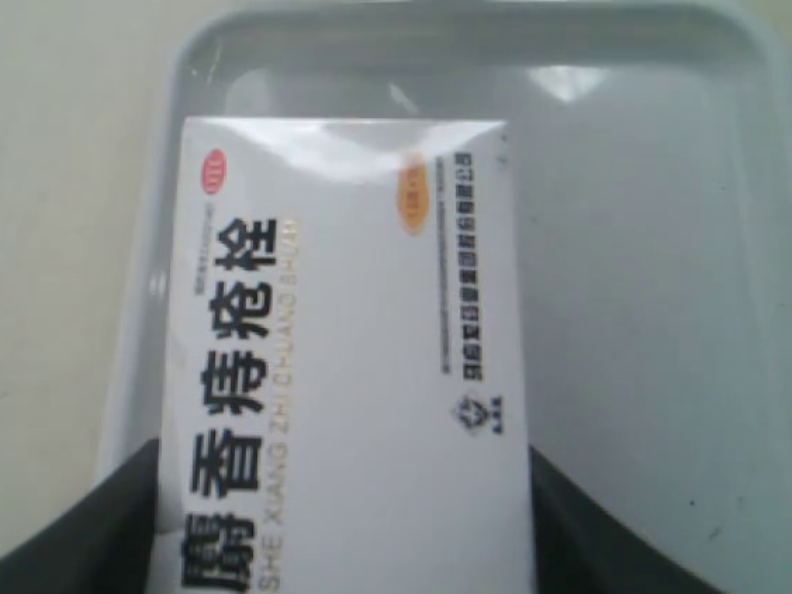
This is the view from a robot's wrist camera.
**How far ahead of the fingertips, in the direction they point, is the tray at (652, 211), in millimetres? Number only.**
98

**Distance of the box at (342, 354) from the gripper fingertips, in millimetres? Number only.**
34

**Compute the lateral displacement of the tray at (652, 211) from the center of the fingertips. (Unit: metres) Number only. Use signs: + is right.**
+0.089

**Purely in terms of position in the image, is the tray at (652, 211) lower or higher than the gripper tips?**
higher

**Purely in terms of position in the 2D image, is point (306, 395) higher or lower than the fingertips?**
higher

